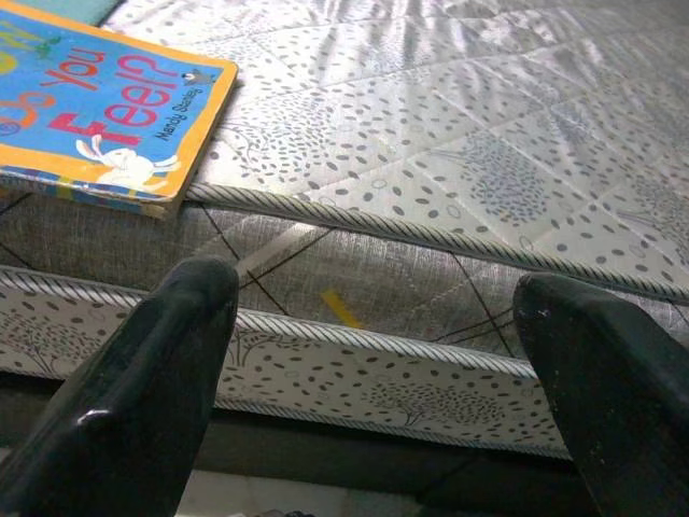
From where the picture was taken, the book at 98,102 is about 25.1 cm away.
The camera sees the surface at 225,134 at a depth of 27.6 cm.
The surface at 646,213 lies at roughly 32.2 cm from the camera.
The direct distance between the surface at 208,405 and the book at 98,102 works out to 23.8 cm.
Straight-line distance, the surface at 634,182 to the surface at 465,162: 15.2 cm.
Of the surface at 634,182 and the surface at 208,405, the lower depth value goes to the surface at 208,405.
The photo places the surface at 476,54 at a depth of 46.3 cm.
